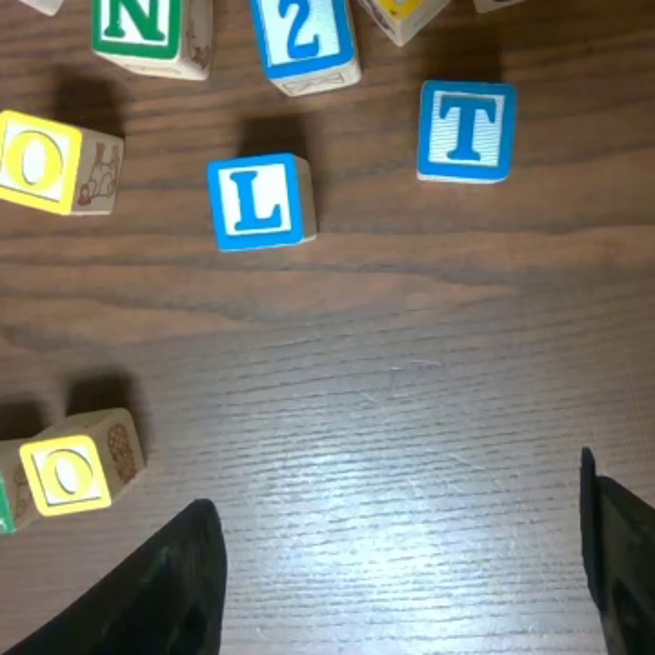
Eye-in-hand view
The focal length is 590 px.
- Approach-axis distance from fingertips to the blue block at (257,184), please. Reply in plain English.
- The blue block at (257,184) is 0.127 m ahead.
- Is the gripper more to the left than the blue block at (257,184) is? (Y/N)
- N
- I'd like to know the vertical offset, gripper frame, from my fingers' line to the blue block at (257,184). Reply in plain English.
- You need 0.032 m up.
